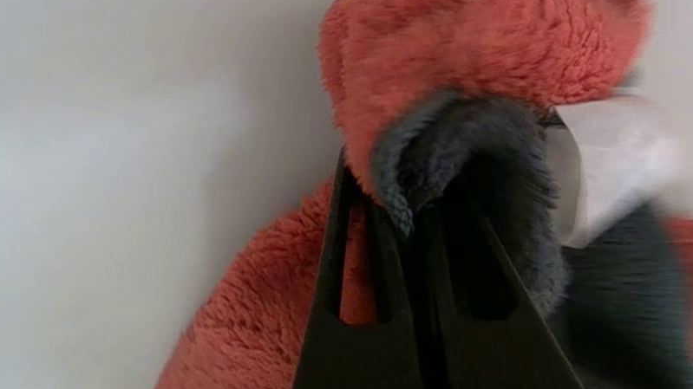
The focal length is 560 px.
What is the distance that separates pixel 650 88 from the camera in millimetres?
157

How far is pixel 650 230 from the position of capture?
135 millimetres

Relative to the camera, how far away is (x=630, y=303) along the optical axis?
137 mm

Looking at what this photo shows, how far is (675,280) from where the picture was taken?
13.5cm

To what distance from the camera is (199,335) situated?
0.469 ft

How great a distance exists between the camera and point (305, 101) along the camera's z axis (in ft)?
0.509

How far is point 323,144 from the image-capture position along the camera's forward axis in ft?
0.522

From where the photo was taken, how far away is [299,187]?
0.528ft

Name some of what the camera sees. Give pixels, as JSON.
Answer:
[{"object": "towel", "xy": [482, 30]}]
